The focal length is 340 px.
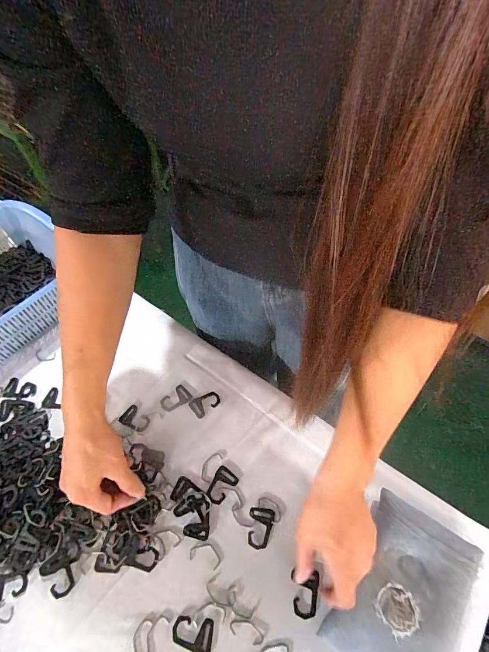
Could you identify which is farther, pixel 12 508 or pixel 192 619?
pixel 12 508

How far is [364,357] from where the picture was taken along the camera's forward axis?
1.001 feet

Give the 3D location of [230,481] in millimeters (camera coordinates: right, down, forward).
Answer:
(-17, 198, 438)

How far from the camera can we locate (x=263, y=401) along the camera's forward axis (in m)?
0.498

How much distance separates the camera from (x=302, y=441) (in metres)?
0.460

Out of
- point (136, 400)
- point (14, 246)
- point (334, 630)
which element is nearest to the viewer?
point (334, 630)

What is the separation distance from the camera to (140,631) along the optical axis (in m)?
0.361

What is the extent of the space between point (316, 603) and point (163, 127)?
23.61 inches

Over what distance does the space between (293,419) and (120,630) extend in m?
0.298

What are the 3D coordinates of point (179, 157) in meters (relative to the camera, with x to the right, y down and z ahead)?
(-0.088, -0.230, 0.469)

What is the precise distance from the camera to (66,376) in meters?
0.343

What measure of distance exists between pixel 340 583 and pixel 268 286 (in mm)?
303

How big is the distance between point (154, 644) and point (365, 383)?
346 mm

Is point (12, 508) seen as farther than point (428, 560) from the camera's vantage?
Yes

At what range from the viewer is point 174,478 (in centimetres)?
44.4

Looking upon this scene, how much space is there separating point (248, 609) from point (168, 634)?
0.086m

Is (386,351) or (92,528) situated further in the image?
(92,528)

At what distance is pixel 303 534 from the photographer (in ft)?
1.104

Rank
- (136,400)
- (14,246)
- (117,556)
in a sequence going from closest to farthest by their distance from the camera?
(117,556), (136,400), (14,246)

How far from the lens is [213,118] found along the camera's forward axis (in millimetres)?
457

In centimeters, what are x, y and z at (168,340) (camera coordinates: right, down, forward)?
(-12.2, 2.4, 55.7)

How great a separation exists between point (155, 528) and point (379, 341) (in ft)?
1.112

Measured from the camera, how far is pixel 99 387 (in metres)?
0.353
